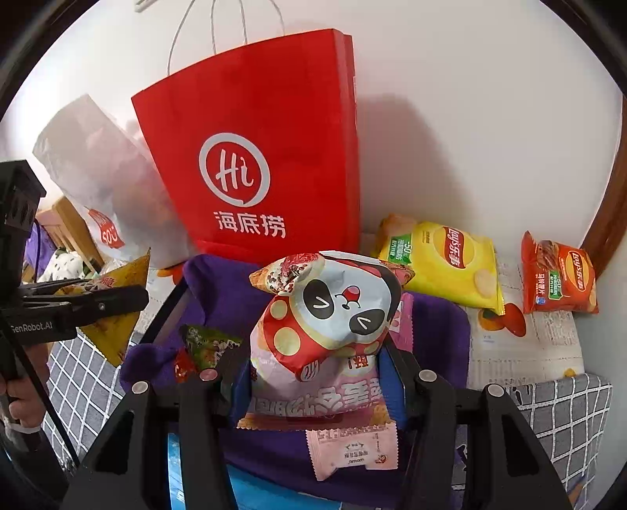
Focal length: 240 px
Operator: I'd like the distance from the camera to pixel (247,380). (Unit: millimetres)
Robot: 82 mm.
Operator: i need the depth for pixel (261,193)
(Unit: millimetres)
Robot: 223 mm.
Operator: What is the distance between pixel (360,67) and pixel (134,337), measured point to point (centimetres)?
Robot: 46 cm.
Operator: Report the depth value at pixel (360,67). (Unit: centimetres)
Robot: 21 cm.
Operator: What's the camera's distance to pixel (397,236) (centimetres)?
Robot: 28 cm.
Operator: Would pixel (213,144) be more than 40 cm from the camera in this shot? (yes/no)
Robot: No.
